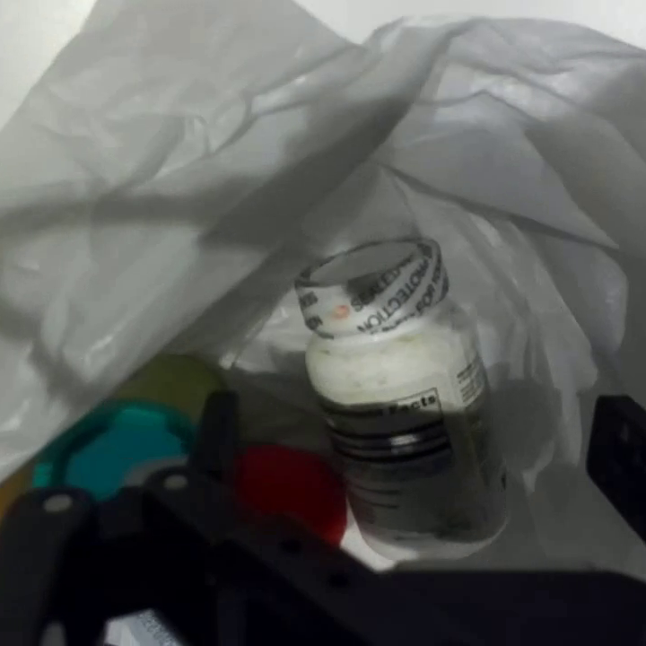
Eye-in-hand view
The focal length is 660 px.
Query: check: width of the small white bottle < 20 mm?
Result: no
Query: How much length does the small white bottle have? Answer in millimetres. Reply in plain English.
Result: It measures roughly 87 mm.
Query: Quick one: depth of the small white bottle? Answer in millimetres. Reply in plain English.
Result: 162 mm.
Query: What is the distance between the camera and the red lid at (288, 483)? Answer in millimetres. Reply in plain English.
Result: Approximately 190 mm.
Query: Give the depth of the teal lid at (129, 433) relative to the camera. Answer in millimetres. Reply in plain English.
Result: The camera is 165 mm from the teal lid at (129, 433).
